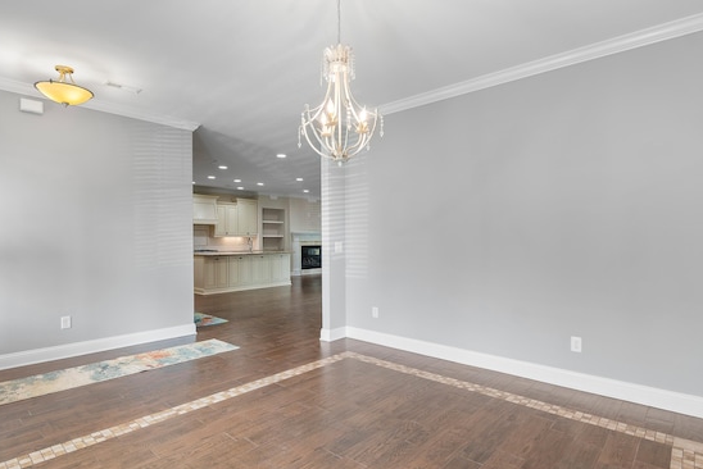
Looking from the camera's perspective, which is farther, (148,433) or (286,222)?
(286,222)

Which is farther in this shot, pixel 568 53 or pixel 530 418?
pixel 568 53

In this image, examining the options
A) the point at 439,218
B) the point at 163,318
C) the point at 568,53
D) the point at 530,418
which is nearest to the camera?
the point at 530,418

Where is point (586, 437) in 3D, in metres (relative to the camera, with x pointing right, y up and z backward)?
(1.49, -1.29, -2.40)

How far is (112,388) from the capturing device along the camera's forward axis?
3.25 meters

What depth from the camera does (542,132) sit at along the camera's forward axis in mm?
3347

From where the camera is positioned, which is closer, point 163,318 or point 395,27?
point 395,27

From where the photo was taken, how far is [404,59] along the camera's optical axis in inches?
130

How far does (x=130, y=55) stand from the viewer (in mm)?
3208

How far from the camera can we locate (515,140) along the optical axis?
3.49 metres

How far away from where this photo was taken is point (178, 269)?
16.4 ft

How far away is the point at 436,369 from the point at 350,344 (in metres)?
1.22

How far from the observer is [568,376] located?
317cm

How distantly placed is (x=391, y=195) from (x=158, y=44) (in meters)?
2.60

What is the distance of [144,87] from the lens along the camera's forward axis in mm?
3869

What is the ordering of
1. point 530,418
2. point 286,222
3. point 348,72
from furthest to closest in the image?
point 286,222, point 530,418, point 348,72

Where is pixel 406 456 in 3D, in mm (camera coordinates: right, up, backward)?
(317, -1291, -2213)

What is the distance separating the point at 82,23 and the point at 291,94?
1.81 metres

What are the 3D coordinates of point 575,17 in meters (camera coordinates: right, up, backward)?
(1.53, 1.48, -2.67)

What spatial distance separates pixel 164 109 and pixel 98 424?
11.0 ft

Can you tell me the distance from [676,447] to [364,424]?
6.17 ft

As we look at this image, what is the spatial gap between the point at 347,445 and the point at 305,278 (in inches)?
376

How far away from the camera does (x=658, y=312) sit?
2.80m
